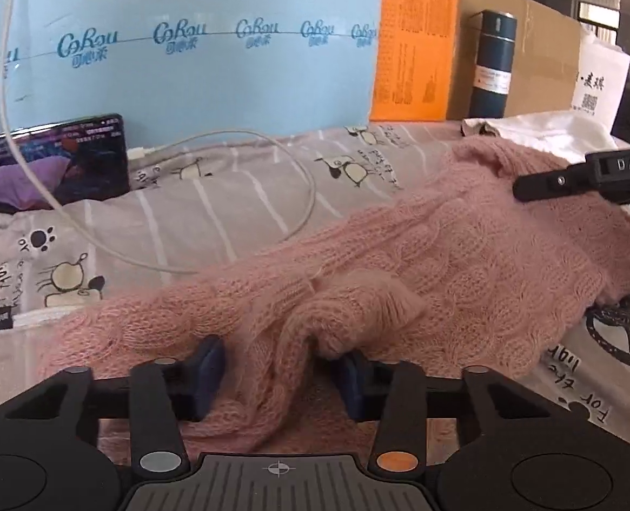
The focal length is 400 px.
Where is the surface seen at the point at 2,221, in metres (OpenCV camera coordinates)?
(-0.236, -0.025, 0.240)

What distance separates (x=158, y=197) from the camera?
0.296m

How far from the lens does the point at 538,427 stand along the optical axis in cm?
6.7

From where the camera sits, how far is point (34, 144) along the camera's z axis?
252 mm

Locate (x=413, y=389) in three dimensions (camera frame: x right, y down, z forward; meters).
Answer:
(0.023, 0.030, 0.086)

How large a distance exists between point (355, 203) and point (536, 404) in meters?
0.261

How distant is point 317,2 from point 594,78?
0.854 metres

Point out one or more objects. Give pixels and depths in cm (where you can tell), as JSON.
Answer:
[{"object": "sweater", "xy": [468, 253]}, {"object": "bed", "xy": [225, 220], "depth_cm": 28.6}]

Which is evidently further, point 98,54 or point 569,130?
point 569,130

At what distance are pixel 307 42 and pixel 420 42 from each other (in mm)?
266

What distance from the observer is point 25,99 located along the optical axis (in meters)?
0.241

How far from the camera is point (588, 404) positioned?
16.4 cm

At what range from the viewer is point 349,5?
0.429 meters

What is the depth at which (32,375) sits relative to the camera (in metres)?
0.150

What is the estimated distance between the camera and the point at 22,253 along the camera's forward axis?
0.223 m

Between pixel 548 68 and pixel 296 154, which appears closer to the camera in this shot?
pixel 296 154

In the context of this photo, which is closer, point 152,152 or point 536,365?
point 536,365

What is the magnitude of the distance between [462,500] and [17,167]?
339 millimetres
